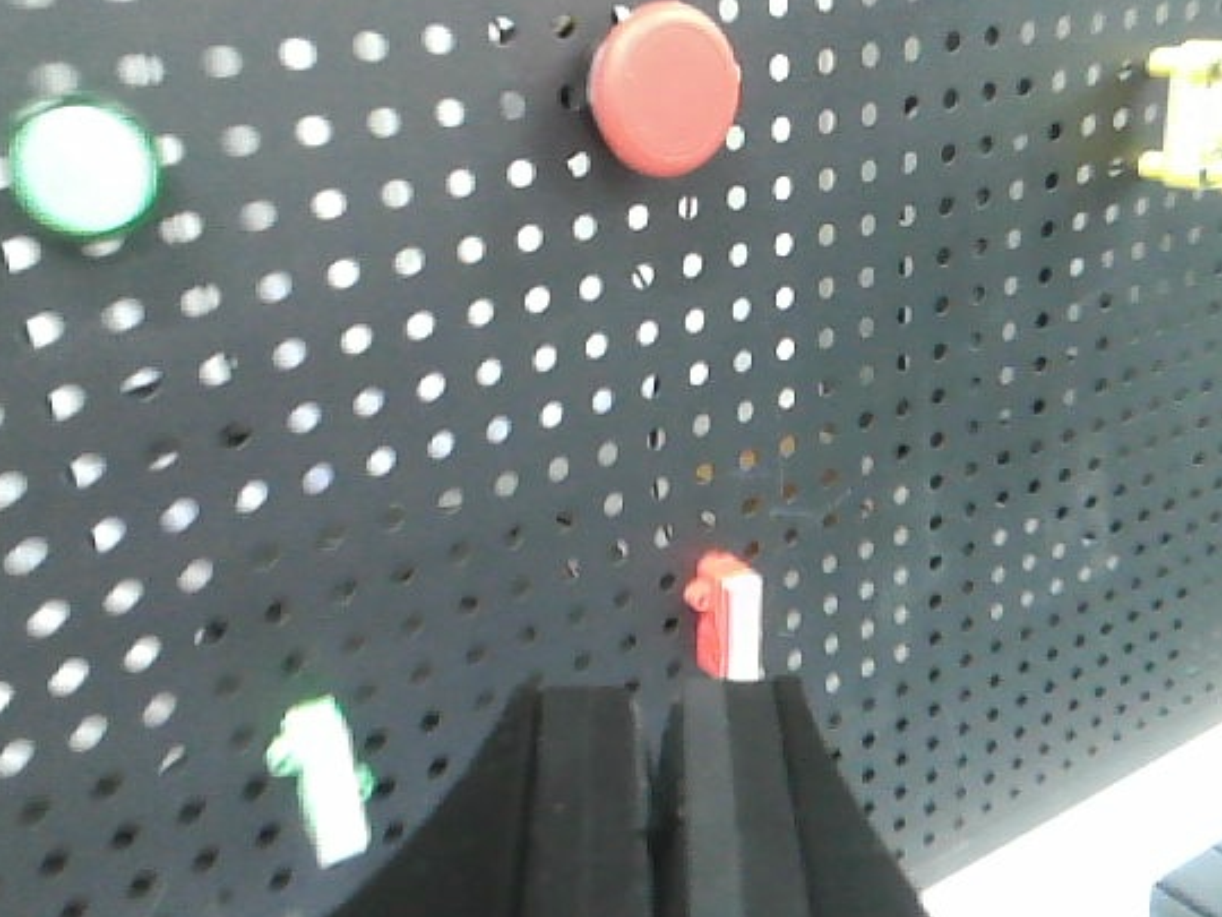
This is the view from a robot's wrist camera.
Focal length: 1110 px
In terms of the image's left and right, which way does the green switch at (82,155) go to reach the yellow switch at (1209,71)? right
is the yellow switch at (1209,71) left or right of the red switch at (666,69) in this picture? right
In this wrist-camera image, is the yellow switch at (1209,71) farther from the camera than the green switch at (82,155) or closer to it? farther
